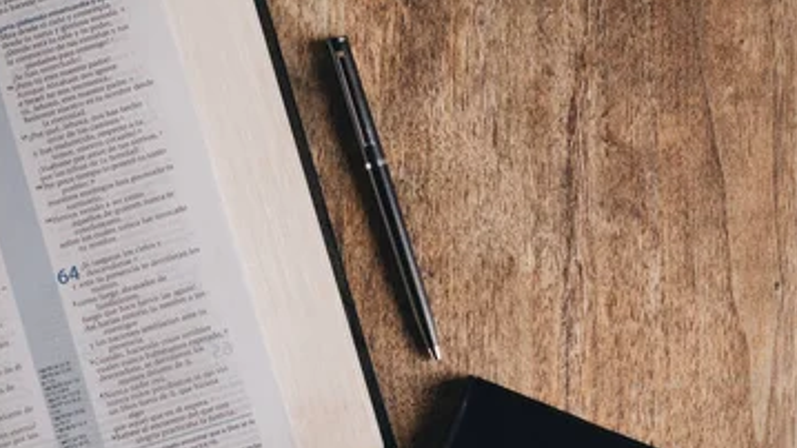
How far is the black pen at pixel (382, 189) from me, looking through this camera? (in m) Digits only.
0.715
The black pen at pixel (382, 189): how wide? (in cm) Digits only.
0.8
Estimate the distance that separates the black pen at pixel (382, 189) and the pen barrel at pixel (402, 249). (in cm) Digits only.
2.5
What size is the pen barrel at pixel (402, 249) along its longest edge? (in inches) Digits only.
3.1
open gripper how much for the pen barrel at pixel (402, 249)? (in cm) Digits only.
0.8
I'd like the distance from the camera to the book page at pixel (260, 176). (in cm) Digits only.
71.1
